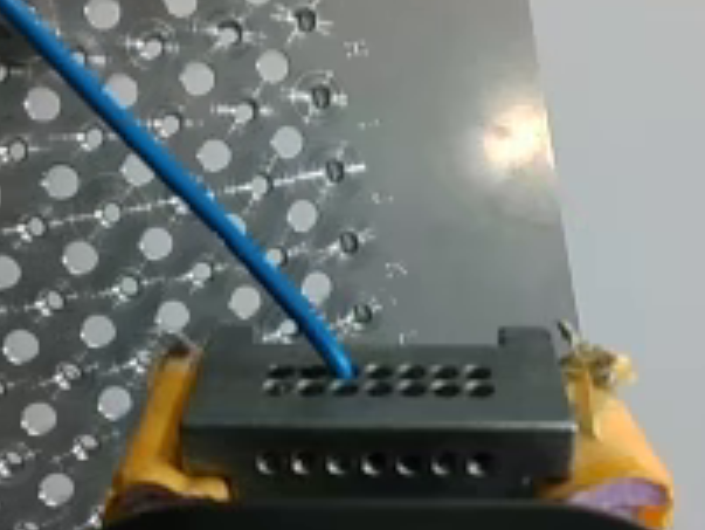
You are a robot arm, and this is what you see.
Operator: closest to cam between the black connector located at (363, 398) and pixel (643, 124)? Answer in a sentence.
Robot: It's the black connector located at (363, 398).
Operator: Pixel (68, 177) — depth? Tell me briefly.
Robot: Around 28.1 cm.
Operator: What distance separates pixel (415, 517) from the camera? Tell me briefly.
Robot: 8.7 cm, roughly.
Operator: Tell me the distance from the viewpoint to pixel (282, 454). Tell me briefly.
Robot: Roughly 11.4 cm from the viewpoint.
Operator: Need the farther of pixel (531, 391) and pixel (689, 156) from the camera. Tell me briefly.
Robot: Pixel (689, 156).
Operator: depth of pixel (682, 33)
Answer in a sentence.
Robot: That's 33.5 cm.
